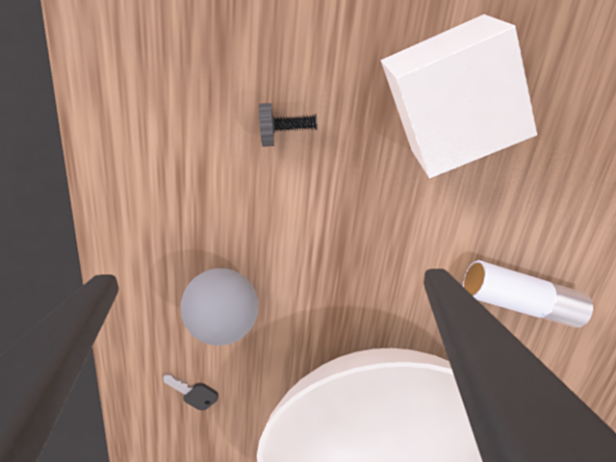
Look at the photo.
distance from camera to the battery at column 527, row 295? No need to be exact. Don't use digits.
Two hundred seventy-one millimetres.
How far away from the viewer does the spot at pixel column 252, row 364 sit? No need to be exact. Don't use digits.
Three hundred thirteen millimetres.
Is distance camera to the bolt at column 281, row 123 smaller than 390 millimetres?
Yes.
